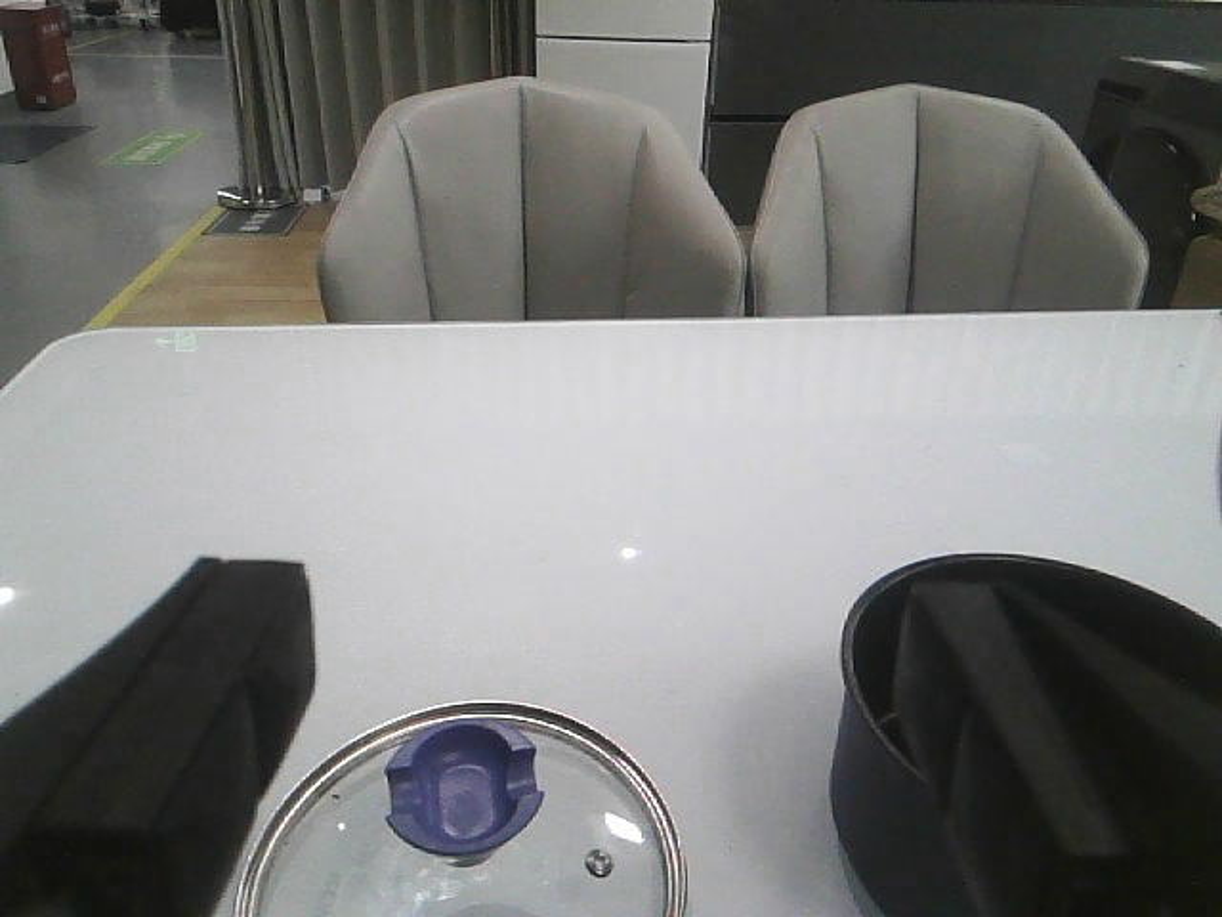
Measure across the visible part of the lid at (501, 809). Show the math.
True size: about 16.4 cm
Edge pixels: (279, 809), (665, 809)
Size in pixels = 665 - 279 = 386 px
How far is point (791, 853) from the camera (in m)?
0.39
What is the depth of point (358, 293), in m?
1.02
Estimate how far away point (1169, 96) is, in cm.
201.0
